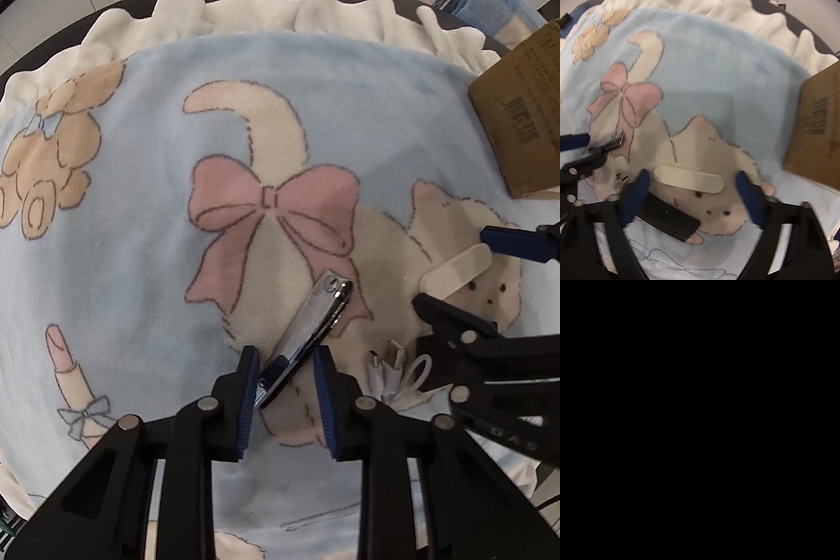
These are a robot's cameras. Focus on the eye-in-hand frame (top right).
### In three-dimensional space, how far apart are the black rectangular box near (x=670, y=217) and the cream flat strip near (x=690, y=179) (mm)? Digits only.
46

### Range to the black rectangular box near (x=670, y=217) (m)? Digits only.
0.113

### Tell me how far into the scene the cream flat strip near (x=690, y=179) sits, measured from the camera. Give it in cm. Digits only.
11.5

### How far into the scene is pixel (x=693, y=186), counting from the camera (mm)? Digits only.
115

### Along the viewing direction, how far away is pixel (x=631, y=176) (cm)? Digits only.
12.1

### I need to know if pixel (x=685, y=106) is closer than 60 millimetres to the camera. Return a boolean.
False

